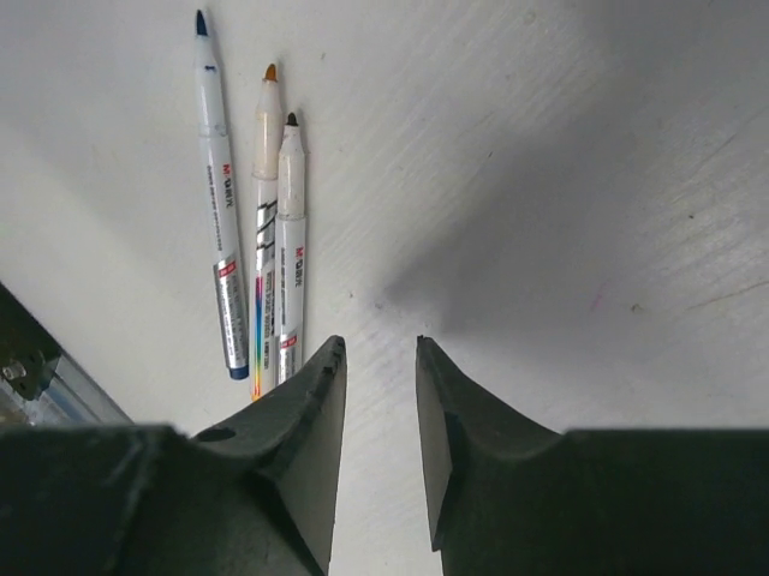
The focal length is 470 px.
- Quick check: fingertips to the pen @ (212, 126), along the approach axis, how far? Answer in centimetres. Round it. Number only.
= 6
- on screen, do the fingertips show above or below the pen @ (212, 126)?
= below
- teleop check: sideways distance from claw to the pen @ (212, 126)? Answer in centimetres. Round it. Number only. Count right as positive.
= -6
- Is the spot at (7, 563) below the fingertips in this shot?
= yes
